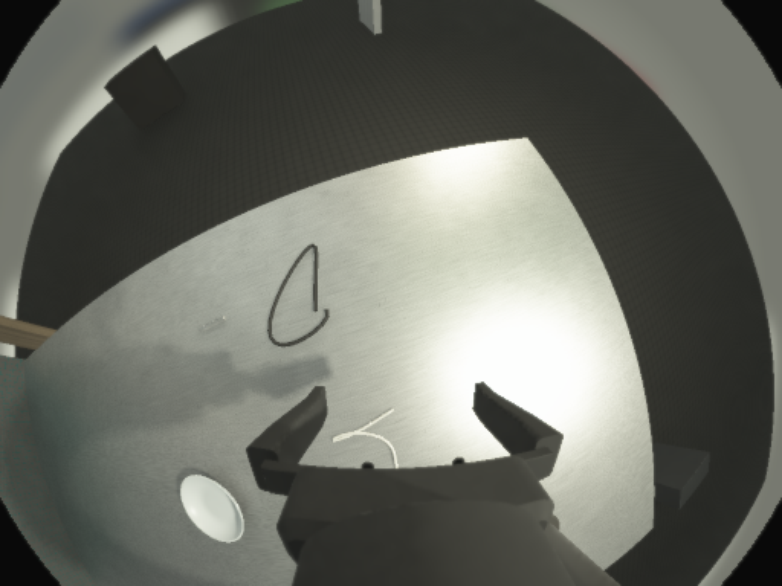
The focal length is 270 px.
Question: Quick sanity check: is the bowl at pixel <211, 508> closer than 20 inches to the end effector tips?
Answer: Yes

Question: Measure how far pixel <607, 299> is from the gripper's fingertips. In inches, please.
Answer: 15.4

Question: How far laterally do the gripper fingers have to travel to be aligned with pixel <455, 191>? In inches, please. Use signs: + is left.
Answer: -3.9

Question: Going 5 inches along the direction the fingers point: short of pixel <455, 191> still?
Answer: Yes

Question: in my own camera frame should I move up or down so I'm pointing straight at pixel <455, 191>
Answer: up

